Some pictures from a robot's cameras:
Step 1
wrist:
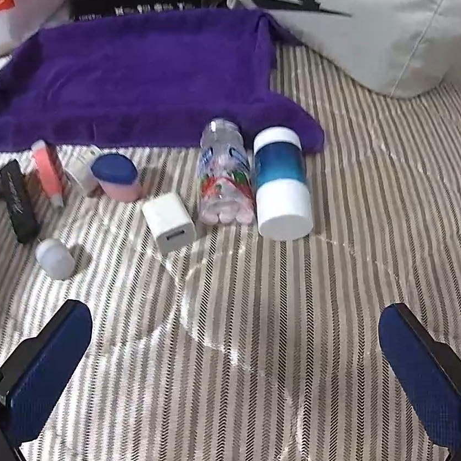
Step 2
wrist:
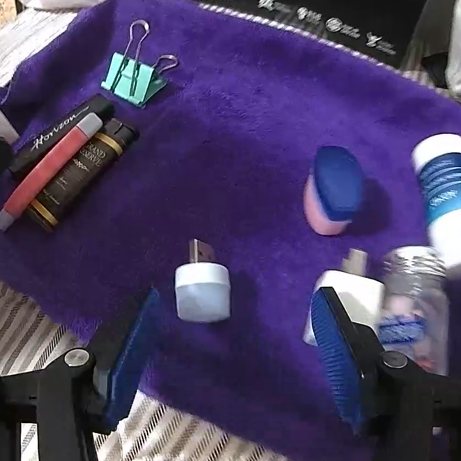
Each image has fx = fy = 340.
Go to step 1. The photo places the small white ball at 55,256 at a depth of 20 centimetres.
